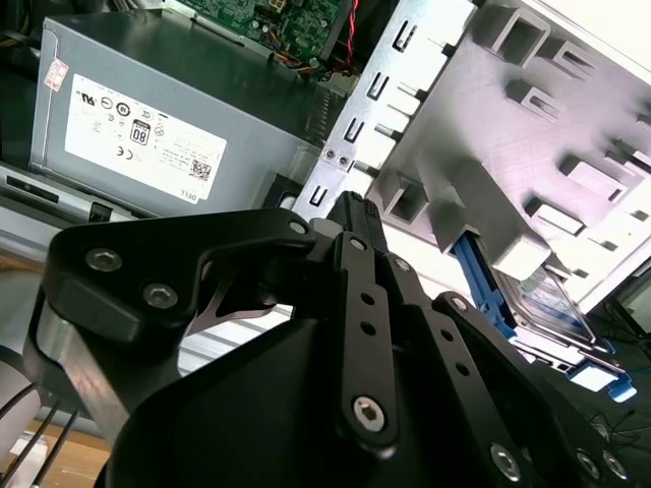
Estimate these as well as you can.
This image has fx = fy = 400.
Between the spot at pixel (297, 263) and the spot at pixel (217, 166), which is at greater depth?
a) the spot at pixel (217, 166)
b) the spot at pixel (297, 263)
a) the spot at pixel (217, 166)

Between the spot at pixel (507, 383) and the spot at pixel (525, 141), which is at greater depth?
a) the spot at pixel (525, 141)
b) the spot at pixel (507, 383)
a) the spot at pixel (525, 141)

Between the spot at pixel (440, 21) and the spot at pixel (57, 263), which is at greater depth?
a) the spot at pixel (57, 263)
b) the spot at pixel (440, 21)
b) the spot at pixel (440, 21)

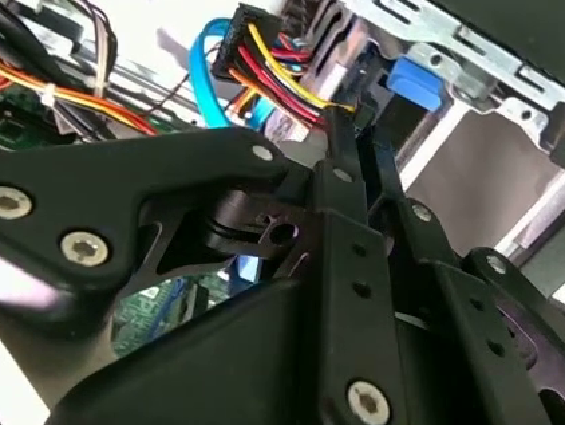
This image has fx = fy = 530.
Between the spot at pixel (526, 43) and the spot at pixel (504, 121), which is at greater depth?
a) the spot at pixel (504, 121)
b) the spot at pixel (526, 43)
a) the spot at pixel (504, 121)

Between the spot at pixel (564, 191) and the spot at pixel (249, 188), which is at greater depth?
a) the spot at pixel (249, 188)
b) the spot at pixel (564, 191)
b) the spot at pixel (564, 191)

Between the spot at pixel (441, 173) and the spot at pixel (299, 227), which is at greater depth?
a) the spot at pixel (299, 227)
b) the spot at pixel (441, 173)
b) the spot at pixel (441, 173)

